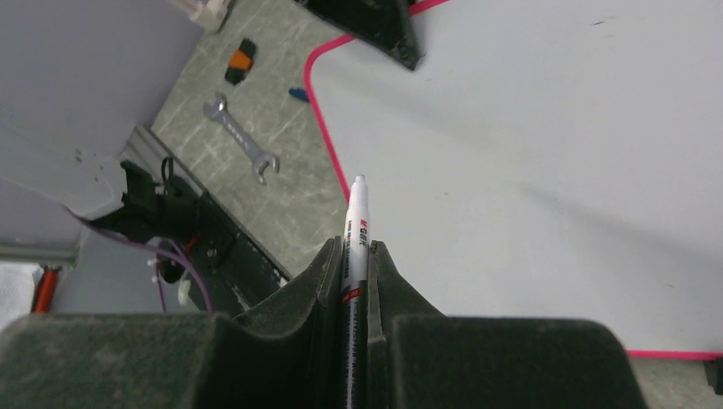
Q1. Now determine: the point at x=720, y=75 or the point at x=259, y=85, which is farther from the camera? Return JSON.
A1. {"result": "point at x=259, y=85"}

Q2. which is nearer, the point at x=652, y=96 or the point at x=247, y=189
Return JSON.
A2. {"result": "point at x=652, y=96"}

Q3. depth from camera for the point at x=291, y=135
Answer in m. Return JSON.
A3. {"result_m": 0.539}

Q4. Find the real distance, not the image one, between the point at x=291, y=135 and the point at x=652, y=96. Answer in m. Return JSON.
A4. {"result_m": 0.423}

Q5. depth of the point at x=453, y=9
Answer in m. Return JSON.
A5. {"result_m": 0.233}

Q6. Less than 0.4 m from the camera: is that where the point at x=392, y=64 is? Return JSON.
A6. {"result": true}

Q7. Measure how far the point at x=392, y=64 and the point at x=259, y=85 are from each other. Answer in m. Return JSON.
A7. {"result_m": 0.392}

